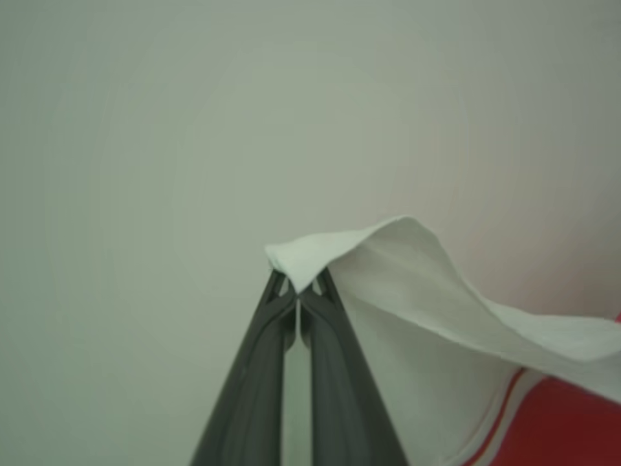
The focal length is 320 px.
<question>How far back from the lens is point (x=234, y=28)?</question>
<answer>312 millimetres.</answer>
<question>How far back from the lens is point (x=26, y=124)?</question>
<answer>277 millimetres.</answer>
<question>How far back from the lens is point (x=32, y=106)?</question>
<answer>277 millimetres.</answer>
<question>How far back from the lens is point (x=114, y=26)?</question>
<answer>288 millimetres.</answer>
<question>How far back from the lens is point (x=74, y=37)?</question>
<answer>280 millimetres.</answer>
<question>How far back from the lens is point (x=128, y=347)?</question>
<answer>330 millimetres.</answer>
